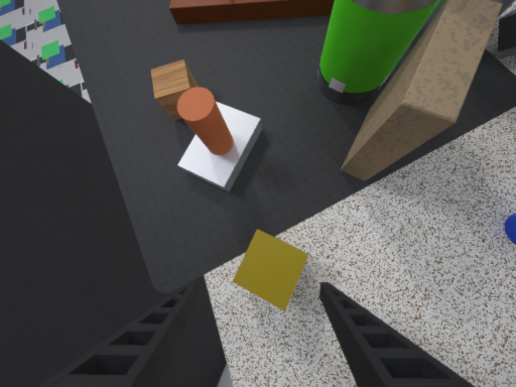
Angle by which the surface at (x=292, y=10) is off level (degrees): 90
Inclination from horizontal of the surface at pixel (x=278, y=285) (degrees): 0
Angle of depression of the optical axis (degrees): 76
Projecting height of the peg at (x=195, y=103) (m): 0.06
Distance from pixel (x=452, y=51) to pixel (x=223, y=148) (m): 0.16
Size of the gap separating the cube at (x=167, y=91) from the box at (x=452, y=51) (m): 0.17
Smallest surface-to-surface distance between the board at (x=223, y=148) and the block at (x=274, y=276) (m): 0.05
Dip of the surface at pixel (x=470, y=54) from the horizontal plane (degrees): 0
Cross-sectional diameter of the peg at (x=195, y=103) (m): 0.03
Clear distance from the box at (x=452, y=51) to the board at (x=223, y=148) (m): 0.09
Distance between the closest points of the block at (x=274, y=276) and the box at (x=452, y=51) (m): 0.09
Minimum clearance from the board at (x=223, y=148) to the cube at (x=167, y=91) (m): 0.02
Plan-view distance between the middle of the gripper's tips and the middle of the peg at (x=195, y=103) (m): 0.13
